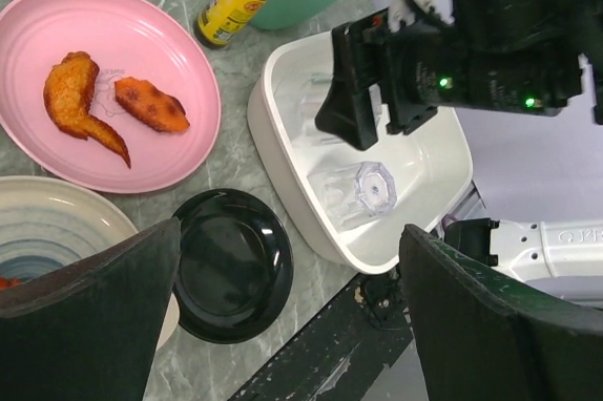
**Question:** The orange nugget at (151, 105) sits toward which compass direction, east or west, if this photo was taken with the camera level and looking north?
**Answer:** West.

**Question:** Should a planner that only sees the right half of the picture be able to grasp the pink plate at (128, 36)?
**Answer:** No.

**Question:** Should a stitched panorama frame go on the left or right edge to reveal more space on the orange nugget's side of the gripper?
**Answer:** Left.

